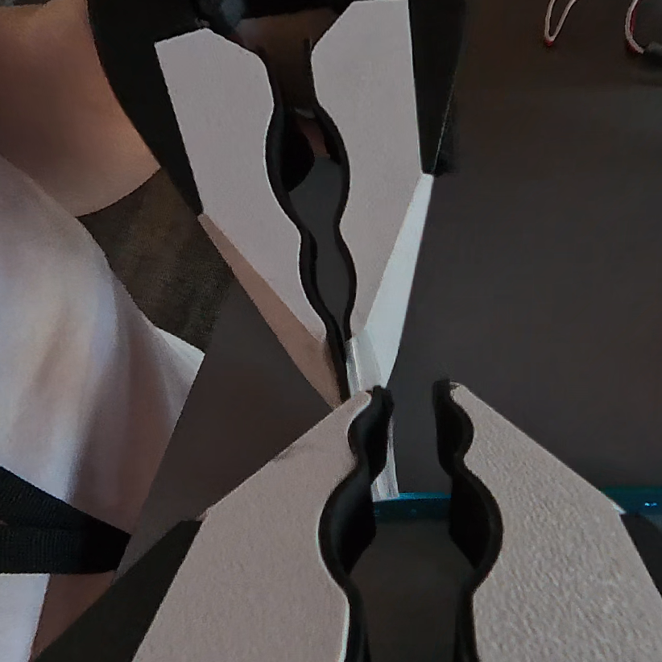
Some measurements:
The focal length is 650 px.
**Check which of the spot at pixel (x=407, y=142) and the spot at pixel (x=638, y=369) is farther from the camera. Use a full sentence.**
Depth comparison of the spot at pixel (x=407, y=142) and the spot at pixel (x=638, y=369): the farther is the spot at pixel (x=638, y=369).

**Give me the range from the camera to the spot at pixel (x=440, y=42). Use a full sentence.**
From the lens, the spot at pixel (x=440, y=42) is about 17.0 cm away.

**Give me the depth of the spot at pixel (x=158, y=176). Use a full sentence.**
The spot at pixel (x=158, y=176) sits 188.4 cm from the camera.

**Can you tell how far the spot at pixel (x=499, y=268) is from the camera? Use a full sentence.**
The spot at pixel (x=499, y=268) is at a depth of 23.3 cm.

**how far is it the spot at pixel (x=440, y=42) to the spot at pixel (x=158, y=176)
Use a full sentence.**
The vector from the spot at pixel (x=440, y=42) to the spot at pixel (x=158, y=176) has a length of 180.1 cm.

